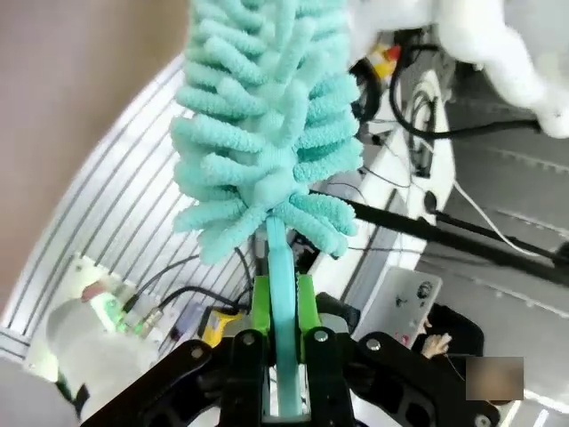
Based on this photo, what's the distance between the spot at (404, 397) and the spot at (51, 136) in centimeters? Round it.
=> 34
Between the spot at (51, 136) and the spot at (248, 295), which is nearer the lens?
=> spot at (51, 136)
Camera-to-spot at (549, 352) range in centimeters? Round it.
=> 155
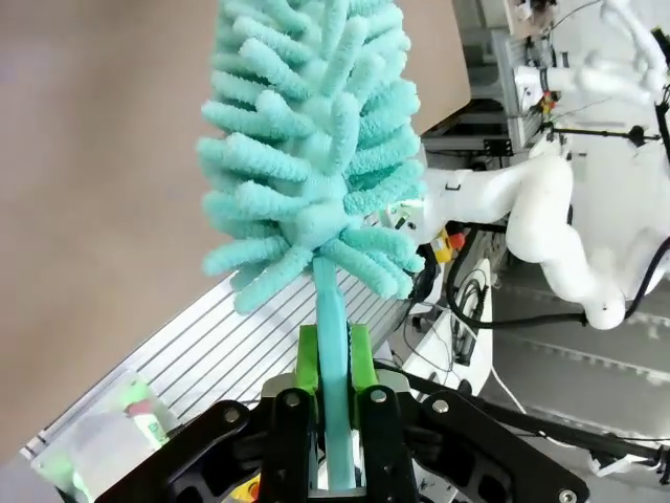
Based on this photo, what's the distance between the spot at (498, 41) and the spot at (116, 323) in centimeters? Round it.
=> 174
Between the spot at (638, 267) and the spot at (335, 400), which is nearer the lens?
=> spot at (335, 400)
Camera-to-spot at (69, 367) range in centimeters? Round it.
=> 30
